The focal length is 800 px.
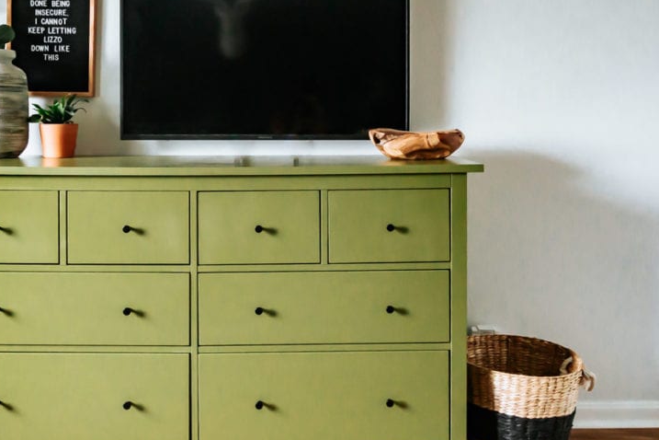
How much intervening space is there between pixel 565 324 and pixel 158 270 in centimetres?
148

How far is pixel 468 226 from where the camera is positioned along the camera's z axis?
286 cm

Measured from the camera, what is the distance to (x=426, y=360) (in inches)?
89.8

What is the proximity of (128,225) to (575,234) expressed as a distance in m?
1.57

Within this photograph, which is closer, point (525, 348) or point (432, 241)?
point (432, 241)

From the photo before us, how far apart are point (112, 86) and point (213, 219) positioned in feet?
2.71

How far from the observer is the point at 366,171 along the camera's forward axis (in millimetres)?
2231

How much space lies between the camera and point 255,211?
225 cm

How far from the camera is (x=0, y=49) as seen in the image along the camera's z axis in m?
2.60

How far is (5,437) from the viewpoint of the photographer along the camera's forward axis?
2.26 meters

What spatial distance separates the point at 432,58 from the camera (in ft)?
9.20

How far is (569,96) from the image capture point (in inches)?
111

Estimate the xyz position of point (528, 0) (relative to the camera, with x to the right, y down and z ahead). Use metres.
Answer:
(0.69, -0.76, 2.80)

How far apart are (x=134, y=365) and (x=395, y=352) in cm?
74

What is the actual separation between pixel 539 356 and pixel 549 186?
602 mm

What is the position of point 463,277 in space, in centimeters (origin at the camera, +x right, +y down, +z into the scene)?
(38, 16, 227)

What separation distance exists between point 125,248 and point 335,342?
65 cm

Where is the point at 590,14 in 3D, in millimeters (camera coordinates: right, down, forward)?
(907, -714, 2810)

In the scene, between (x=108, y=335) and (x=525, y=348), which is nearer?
(x=108, y=335)

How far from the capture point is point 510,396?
2.34 meters

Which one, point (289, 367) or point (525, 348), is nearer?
point (289, 367)
